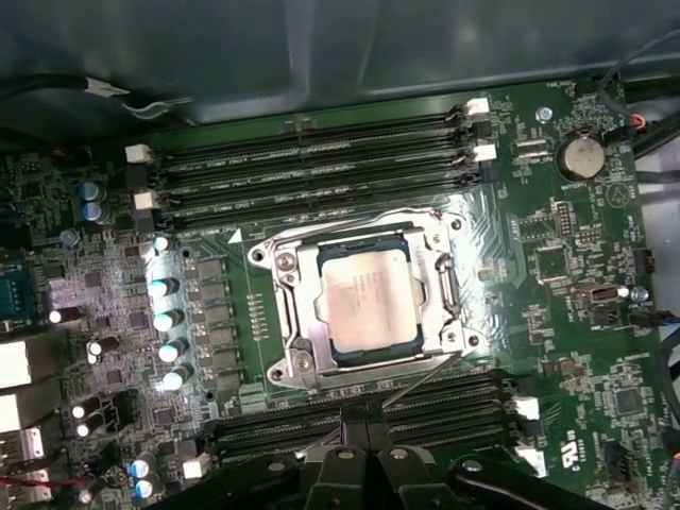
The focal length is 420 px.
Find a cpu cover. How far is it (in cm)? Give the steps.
Location: (300, 308)
Opposite edges: (279, 312), (456, 283)
Size in the image = √((456 - 279)² + (312 - 283)²) = 179 px
True size ≈ 8.3 cm
Distance from the camera = focal length · true size / size in the image = 420 · 8.3 / 179 = 19.5 cm
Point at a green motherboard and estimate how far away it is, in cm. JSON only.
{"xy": [574, 320], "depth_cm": 20.6}
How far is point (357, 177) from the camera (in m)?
0.195
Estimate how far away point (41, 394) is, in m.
0.174
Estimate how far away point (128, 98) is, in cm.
16.0
